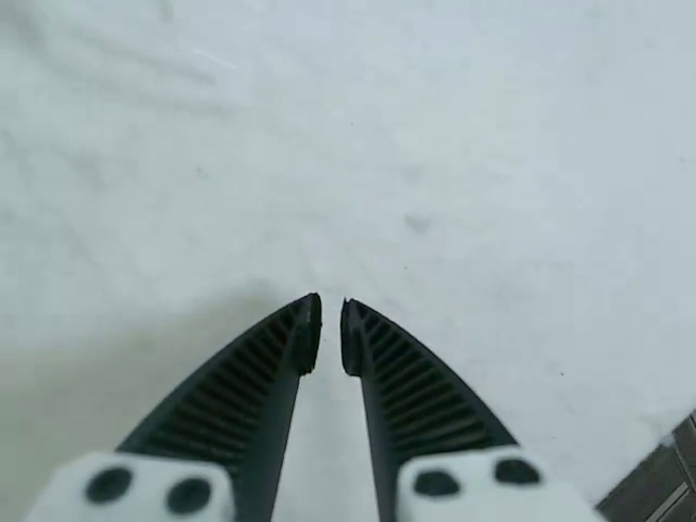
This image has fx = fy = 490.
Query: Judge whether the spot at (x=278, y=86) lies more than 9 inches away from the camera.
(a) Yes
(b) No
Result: b
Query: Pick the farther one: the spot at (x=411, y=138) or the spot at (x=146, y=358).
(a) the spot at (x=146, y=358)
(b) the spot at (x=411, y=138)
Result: b
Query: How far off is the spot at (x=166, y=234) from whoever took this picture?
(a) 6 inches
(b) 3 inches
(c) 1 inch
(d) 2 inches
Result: a
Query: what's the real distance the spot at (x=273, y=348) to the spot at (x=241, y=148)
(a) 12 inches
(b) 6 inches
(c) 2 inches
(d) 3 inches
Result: d
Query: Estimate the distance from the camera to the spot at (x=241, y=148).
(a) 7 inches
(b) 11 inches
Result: a
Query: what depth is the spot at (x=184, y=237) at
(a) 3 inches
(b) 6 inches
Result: b
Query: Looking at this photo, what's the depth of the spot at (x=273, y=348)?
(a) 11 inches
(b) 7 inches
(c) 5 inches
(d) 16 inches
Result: c
